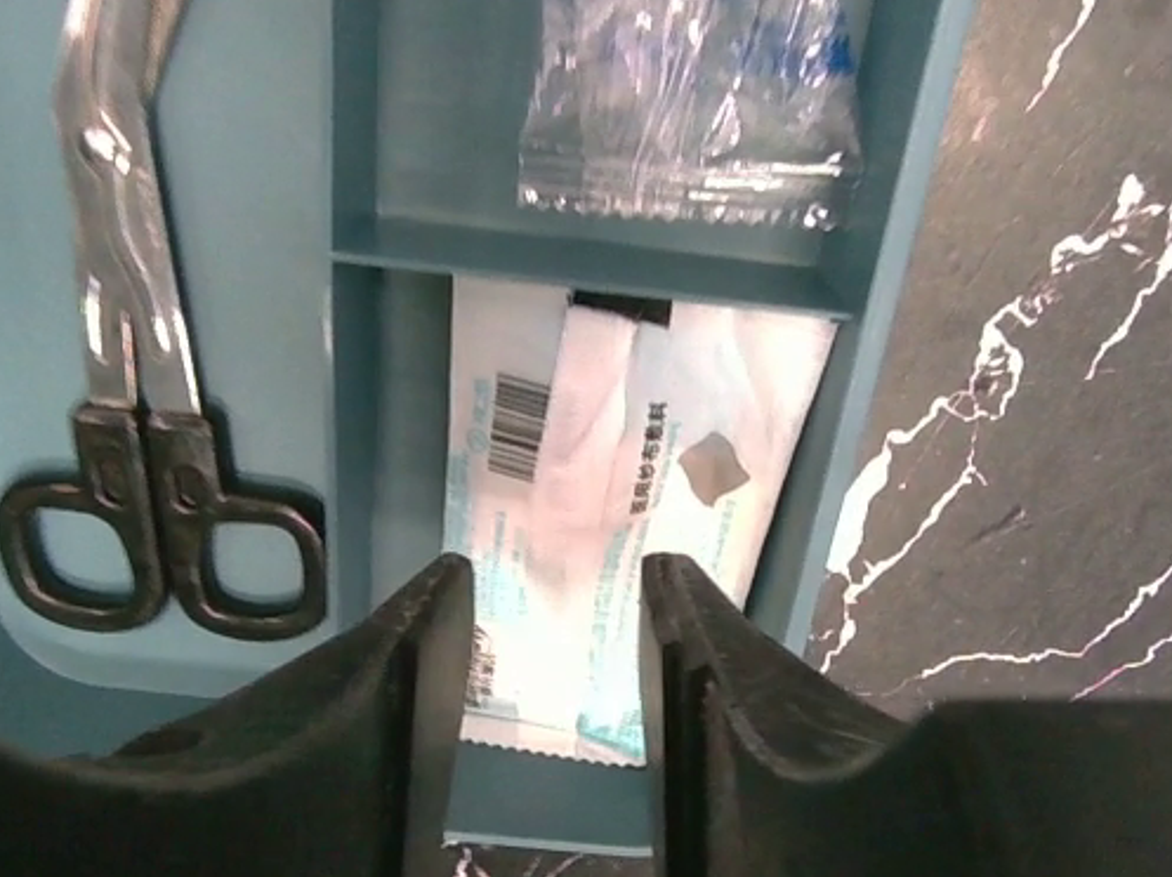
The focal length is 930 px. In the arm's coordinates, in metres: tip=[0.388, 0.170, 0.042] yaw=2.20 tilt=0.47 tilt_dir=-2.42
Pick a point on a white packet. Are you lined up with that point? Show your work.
White packet: pixel (604, 477)
Going straight down, the gripper lands at: (563, 506)
Gap right in the image ≈ 0.007 m
Gap up in the image ≈ 0.007 m
Image right, in the arm's axes = (cos(yaw), sin(yaw)) = (cos(2.20), sin(2.20)) = (-0.589, 0.808)
Image up, in the arm's axes = (-sin(yaw), cos(yaw)) = (-0.808, -0.589)
Move = gap right × image right + gap up × image up = 0.007 × (-0.589, 0.808) + 0.007 × (-0.808, -0.589) = (-0.010, 0.002) m
Target = tip + move = (0.388, 0.170) + (-0.010, 0.002) = (0.378, 0.172) m
Length of the move = √((-0.010)² + 0.002²) = 0.010 m
Lined up (within 0.02 m)? 0.010 < 0.02, so yes
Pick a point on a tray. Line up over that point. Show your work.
Tray: pixel (878, 239)
Going straight down, the gripper lands at: (563, 506)
Gap right in the image ≈ 0.044 m
Gap up in the image ≈ 0.053 m
Image right, in the arm's axes = (cos(yaw), sin(yaw)) = (cos(2.20), sin(2.20)) = (-0.589, 0.808)
Image up, in the arm's axes = (-sin(yaw), cos(yaw)) = (-0.808, -0.589)
Move = gap right × image right + gap up × image up = 0.044 × (-0.589, 0.808) + 0.053 × (-0.808, -0.589) = (-0.069, 0.004) m
Target = tip + move = (0.388, 0.170) + (-0.069, 0.004) = (0.319, 0.174) m
Length of the move = √((-0.069)² + 0.004²) = 0.069 m
Lined up already (within 0.02 m)? 0.069 ≥ 0.02, so no
